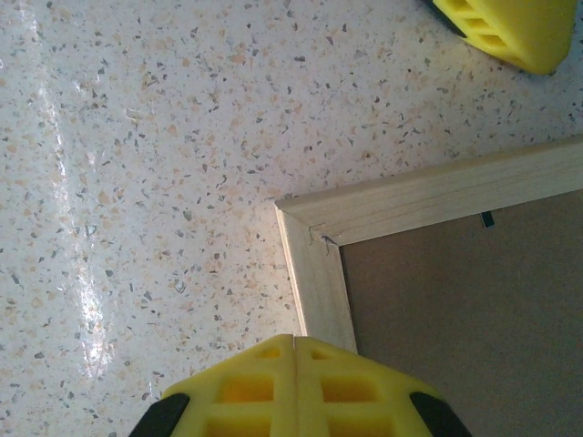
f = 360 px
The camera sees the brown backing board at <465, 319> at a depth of 6.2 inches.
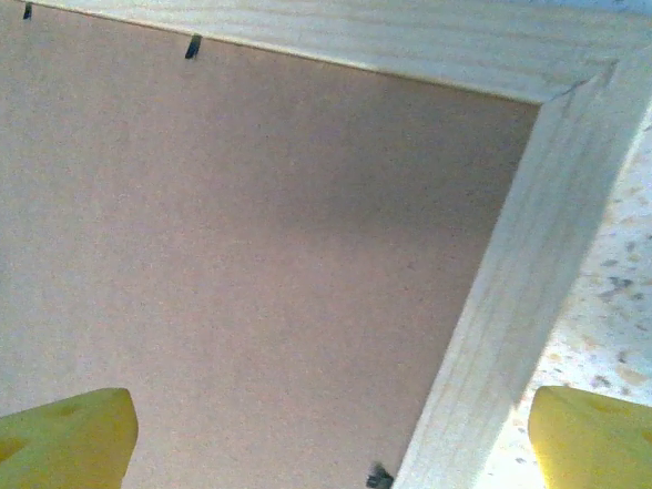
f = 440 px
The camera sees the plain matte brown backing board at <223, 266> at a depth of 6.4 inches.
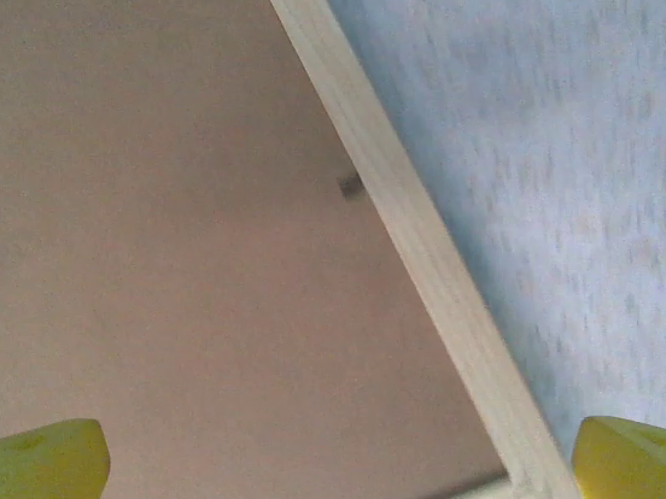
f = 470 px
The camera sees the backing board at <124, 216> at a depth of 8.4 inches.
